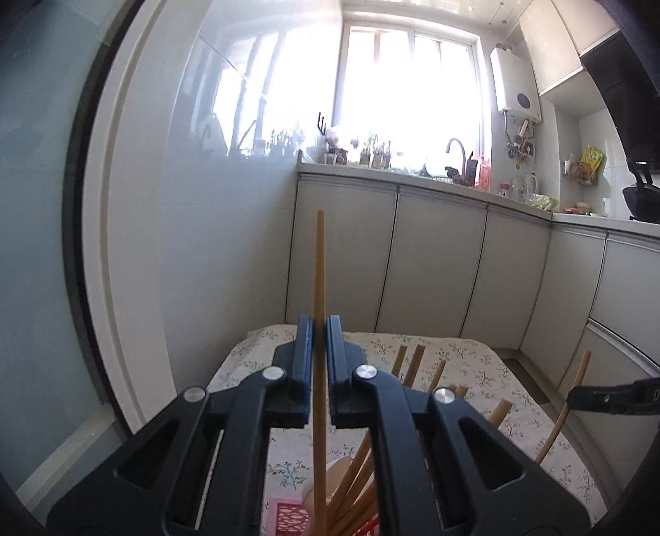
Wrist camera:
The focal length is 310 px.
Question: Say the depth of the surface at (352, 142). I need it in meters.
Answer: 1.437

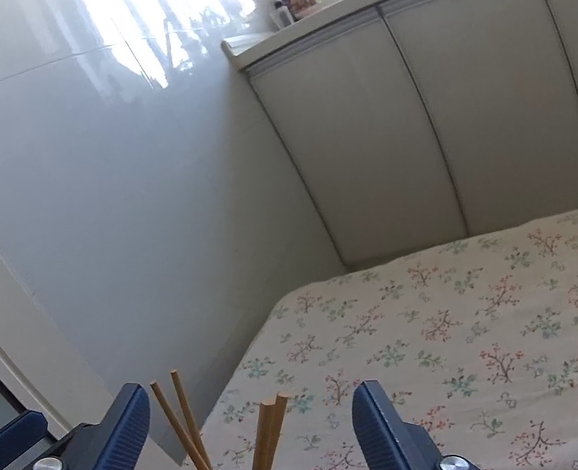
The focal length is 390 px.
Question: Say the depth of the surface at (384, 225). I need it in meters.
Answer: 1.072

